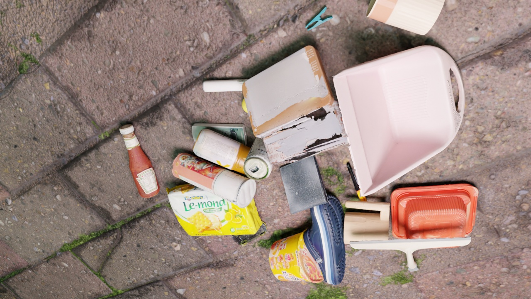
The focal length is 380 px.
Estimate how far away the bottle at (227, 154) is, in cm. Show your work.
Opposite edges: (195, 141), (271, 168)
True size parallel to the image plane ≈ 19.0 cm
Size in pixels = √((271 − 195)² + (168 − 141)²) = 81 px
Depth = focal length × true size ÷ size in pixels = 380 × 19.0 ÷ 81 = 89.1 cm
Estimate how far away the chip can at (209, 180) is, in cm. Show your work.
Opposite edges: (172, 163), (254, 196)
True size parallel to the image plane ≈ 21.4 cm
Size in pixels = √((254 − 172)² + (196 − 163)²) = 88 px
Depth = focal length × true size ÷ size in pixels = 380 × 21.4 ÷ 88 = 92.4 cm
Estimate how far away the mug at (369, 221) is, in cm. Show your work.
Opposite edges: (344, 222), (389, 222)
True size parallel to the image plane ≈ 10.9 cm
Size in pixels = 389 − 344 = 45 px
Depth = focal length × true size ÷ size in pixels = 380 × 10.9 ÷ 45 = 92.0 cm
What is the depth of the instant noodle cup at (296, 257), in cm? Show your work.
Opposite edges: (297, 233), (315, 283)
True size parallel to the image plane ≈ 14.1 cm
Size in pixels = √((315 − 297)² + (283 − 233)²) = 53 px
Depth = focal length × true size ÷ size in pixels = 380 × 14.1 ÷ 53 = 101.1 cm
